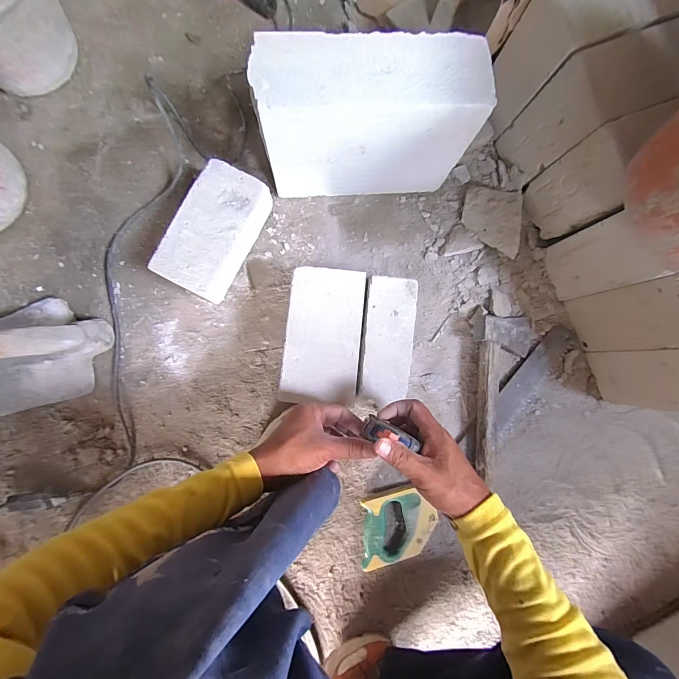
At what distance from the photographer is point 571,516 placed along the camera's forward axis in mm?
596

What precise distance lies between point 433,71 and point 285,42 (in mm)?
182

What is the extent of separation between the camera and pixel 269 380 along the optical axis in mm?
565

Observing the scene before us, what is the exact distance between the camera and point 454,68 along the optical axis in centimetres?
40.6

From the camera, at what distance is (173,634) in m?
0.140

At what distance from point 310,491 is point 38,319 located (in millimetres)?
535

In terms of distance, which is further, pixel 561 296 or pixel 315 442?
pixel 561 296

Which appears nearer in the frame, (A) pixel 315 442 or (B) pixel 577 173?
(A) pixel 315 442

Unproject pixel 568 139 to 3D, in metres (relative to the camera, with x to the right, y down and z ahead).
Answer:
(0.332, -0.290, 0.479)

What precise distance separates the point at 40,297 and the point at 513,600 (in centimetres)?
75.5

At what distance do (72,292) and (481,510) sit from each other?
66.7cm

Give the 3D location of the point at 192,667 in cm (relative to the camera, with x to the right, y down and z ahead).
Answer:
(-5.5, 12.2, 12.3)

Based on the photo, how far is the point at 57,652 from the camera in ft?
0.446

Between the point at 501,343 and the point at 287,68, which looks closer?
the point at 287,68

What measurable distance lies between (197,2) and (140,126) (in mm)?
249

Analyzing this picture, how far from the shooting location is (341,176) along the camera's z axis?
1.735 ft

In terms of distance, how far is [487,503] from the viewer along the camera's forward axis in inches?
13.36

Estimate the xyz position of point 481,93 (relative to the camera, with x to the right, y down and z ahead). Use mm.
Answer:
(175, -303, 407)

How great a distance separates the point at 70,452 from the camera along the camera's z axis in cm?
53.3

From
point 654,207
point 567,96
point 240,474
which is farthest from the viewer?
point 567,96

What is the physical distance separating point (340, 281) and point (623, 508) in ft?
2.166

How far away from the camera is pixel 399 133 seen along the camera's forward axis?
449mm

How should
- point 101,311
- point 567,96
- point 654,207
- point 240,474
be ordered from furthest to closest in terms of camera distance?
1. point 101,311
2. point 567,96
3. point 654,207
4. point 240,474
